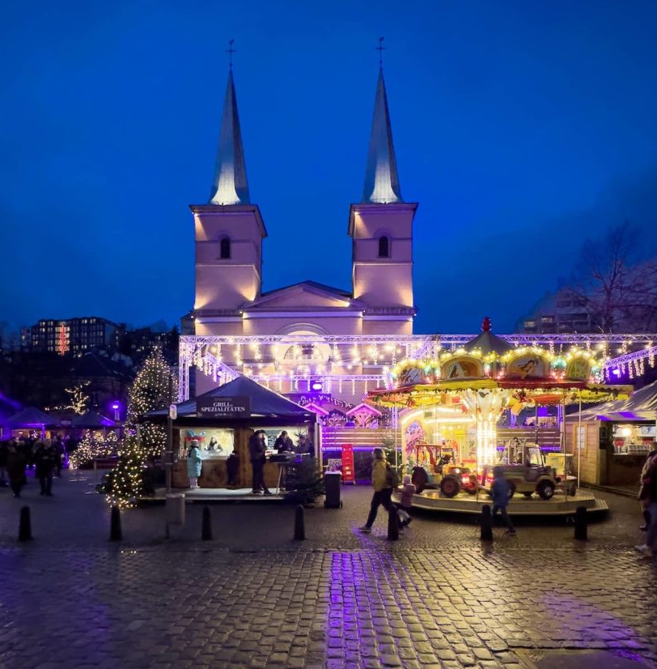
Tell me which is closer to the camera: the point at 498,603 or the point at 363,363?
the point at 498,603

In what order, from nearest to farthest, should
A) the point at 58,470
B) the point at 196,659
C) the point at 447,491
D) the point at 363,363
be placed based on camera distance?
1. the point at 196,659
2. the point at 447,491
3. the point at 58,470
4. the point at 363,363

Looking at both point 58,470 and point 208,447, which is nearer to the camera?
point 208,447

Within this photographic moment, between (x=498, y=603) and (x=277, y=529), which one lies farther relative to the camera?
(x=277, y=529)

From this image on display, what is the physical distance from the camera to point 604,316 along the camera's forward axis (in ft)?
128

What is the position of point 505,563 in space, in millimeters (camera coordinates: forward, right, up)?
(9719, 2418, -3135)

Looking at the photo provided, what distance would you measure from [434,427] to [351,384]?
2512cm

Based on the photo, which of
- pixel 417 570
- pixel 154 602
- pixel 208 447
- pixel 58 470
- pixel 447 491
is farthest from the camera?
pixel 58 470

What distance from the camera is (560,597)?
775 cm

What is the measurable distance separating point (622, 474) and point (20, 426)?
26747mm

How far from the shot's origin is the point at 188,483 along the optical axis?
19846 millimetres

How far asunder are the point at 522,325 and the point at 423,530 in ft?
193

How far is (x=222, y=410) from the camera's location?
18.4 meters

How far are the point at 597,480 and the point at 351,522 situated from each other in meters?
12.1

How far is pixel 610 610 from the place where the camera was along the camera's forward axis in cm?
726

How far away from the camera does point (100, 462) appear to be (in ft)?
109

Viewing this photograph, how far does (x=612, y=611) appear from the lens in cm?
723

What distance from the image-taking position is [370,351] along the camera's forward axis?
42.3 meters

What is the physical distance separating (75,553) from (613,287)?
3155cm

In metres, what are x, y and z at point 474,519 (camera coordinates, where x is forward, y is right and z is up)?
(14.13, 2.91, -3.70)

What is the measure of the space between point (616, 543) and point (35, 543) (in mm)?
9298

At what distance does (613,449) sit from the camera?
2259 centimetres

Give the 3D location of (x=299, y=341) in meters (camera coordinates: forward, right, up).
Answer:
(30.81, -1.28, -0.31)
